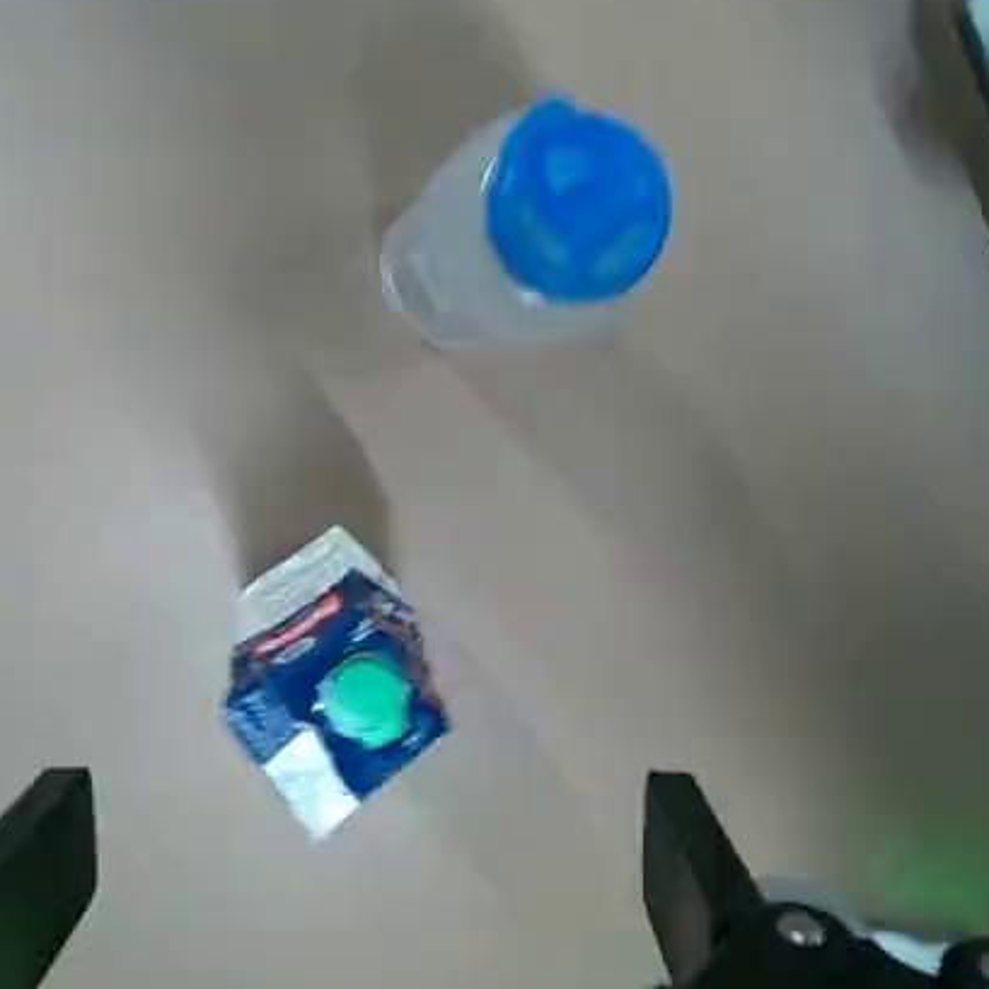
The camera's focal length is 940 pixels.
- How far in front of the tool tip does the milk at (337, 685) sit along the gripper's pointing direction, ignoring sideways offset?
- 208 mm more.
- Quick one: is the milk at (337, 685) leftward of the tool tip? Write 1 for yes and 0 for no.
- 1
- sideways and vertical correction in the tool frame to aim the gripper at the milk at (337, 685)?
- It's 30 mm to the left and 57 mm down in the gripper's frame.
